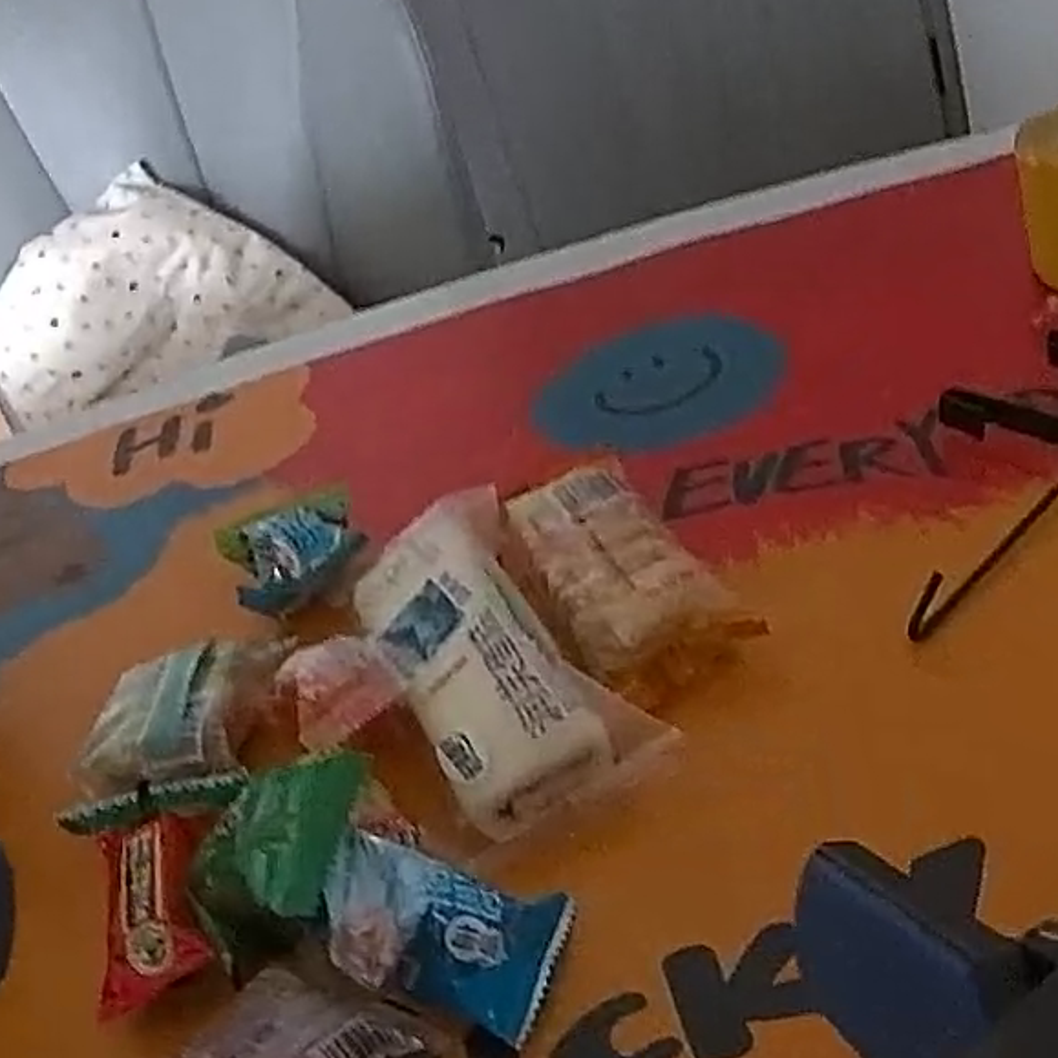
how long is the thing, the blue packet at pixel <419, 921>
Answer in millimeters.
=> 55 mm
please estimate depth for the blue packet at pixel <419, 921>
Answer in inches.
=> 11.5 in
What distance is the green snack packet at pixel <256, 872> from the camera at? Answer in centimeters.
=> 30.5 cm
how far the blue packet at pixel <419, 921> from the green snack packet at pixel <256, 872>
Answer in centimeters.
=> 4.0 cm
